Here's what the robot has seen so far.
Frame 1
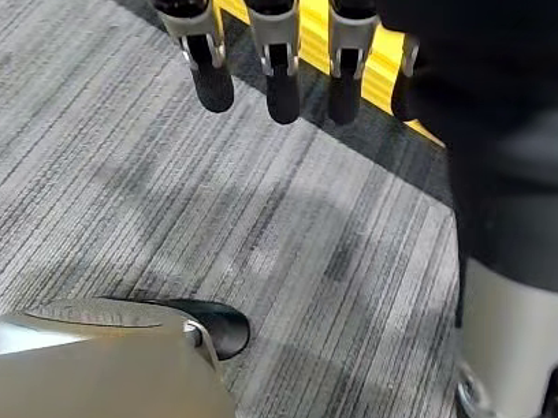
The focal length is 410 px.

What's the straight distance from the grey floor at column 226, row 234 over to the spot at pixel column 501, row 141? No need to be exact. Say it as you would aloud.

fifty-one centimetres

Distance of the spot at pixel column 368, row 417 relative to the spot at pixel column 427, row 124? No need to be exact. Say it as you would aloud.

fifty-three centimetres

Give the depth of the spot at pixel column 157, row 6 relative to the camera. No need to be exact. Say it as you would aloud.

thirteen centimetres

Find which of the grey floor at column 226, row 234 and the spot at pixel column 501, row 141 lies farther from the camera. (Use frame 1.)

the grey floor at column 226, row 234

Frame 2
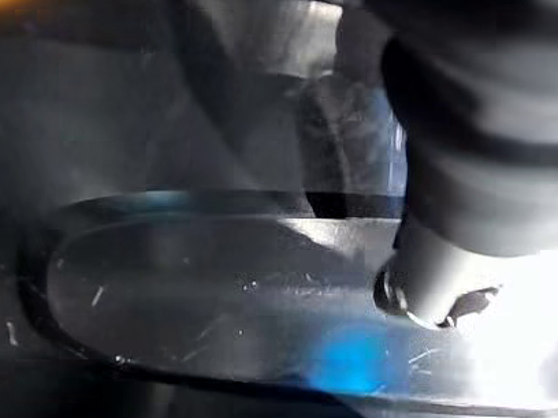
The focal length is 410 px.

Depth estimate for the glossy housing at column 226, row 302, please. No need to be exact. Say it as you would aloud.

thirteen centimetres

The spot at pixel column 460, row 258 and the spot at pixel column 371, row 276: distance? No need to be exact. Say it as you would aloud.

five centimetres

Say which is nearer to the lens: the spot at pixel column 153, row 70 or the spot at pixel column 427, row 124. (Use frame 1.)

the spot at pixel column 427, row 124

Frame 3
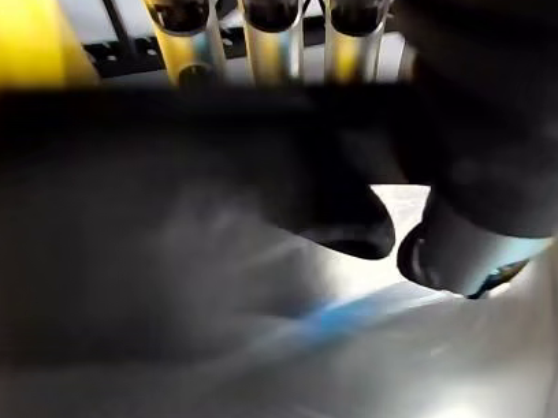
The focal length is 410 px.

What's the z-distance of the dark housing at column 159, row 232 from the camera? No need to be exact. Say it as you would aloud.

twelve centimetres

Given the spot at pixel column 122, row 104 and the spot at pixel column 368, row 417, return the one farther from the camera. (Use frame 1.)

the spot at pixel column 122, row 104

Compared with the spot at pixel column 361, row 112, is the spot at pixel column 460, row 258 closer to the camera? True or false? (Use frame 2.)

true

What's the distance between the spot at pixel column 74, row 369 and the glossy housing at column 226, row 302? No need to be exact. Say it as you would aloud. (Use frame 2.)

six centimetres

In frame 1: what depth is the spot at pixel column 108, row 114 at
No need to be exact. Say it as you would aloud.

sixty-one centimetres

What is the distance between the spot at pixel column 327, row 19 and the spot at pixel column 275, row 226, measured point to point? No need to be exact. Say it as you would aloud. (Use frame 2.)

five centimetres

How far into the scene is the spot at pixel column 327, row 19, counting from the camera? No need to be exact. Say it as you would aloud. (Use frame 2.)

nine centimetres

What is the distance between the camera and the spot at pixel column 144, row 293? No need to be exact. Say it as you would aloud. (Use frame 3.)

twelve centimetres

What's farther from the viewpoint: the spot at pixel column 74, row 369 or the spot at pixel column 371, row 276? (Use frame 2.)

the spot at pixel column 74, row 369

